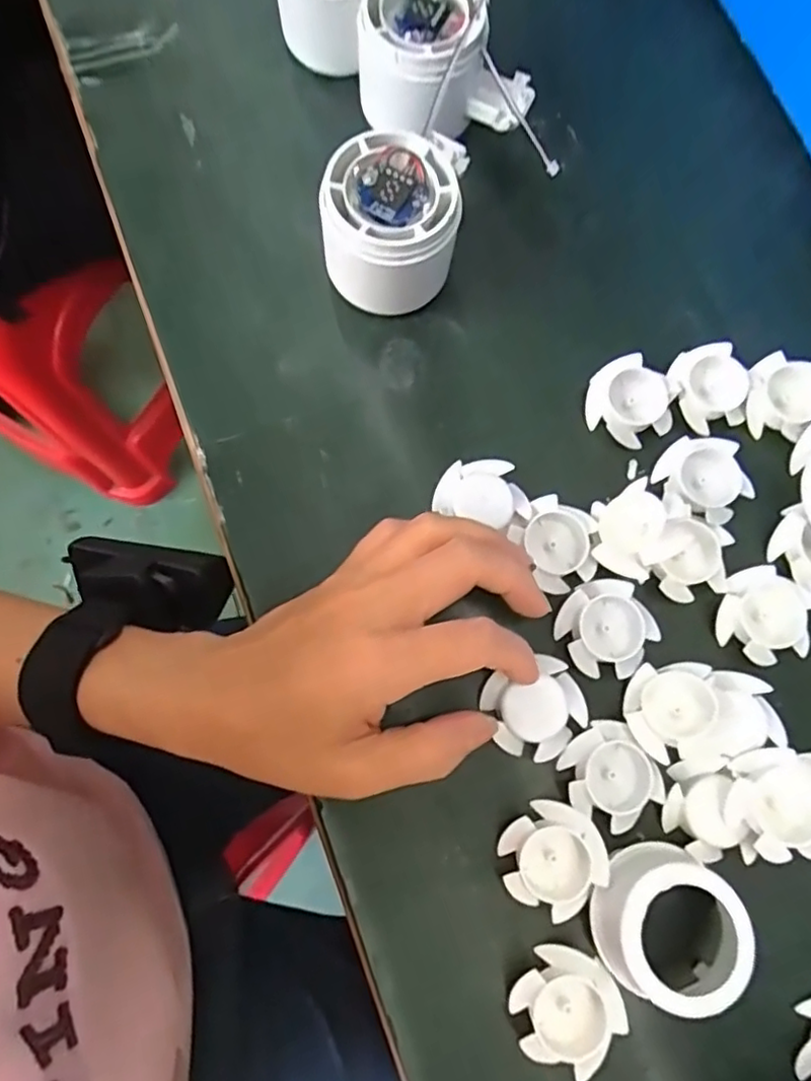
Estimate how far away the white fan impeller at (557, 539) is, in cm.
27.6
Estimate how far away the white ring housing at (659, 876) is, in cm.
23.5
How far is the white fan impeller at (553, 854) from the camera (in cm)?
25.1
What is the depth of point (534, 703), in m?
0.255
